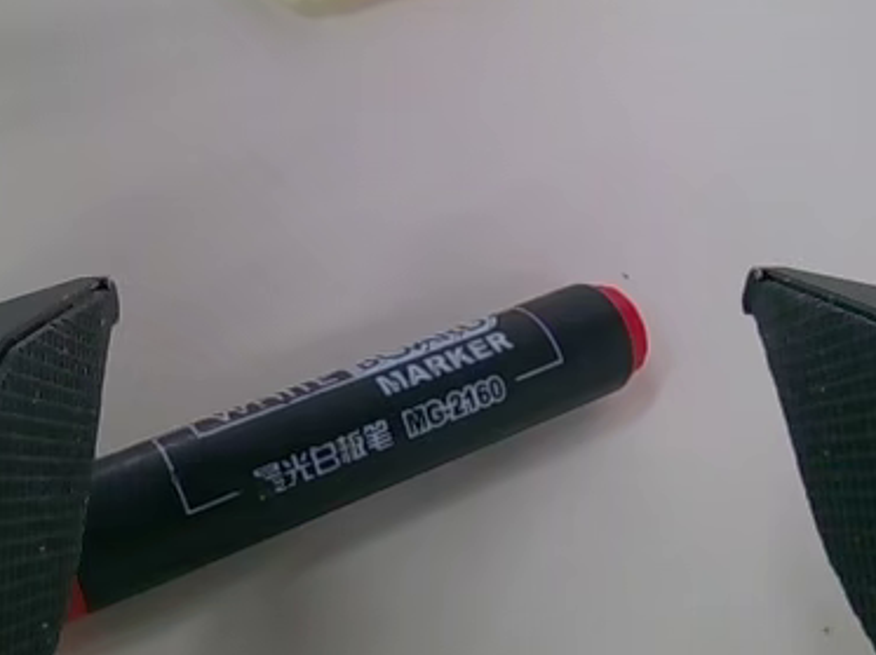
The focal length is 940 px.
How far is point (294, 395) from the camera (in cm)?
13.4
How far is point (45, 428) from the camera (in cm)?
7.9
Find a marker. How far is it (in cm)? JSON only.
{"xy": [355, 428], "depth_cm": 13.1}
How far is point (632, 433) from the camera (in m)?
0.153
